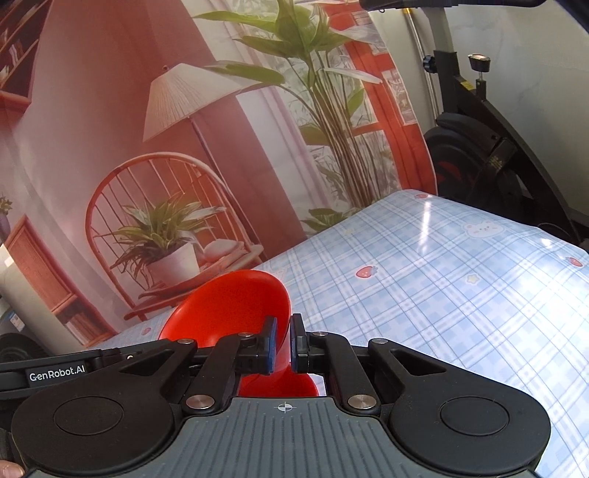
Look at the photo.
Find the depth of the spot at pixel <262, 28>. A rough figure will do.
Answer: 44 centimetres
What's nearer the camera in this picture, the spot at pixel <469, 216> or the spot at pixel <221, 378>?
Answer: the spot at pixel <221, 378>
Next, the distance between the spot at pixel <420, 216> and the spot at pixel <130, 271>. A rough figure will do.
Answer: 68 centimetres
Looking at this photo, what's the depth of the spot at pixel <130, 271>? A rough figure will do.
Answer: 66 centimetres
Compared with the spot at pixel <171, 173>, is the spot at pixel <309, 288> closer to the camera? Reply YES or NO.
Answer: YES
